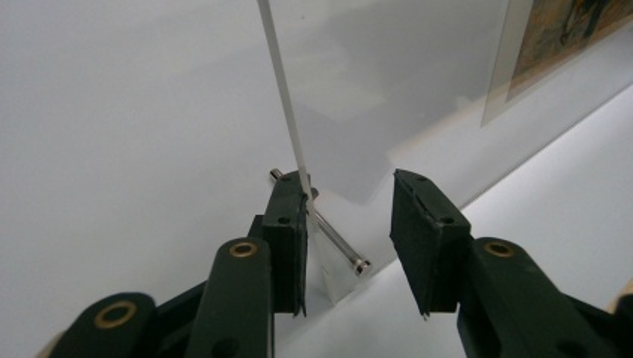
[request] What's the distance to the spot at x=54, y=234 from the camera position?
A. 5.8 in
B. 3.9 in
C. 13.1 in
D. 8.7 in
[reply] A
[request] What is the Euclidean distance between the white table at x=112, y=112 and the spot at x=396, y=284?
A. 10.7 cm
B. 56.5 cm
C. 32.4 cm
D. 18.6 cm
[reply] D
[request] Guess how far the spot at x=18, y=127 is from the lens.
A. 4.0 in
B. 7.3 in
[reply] B
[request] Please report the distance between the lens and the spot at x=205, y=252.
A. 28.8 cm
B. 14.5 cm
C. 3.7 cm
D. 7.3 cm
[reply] B
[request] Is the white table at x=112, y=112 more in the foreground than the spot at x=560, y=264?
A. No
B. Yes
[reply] A
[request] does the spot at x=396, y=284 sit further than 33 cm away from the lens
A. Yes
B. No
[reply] B
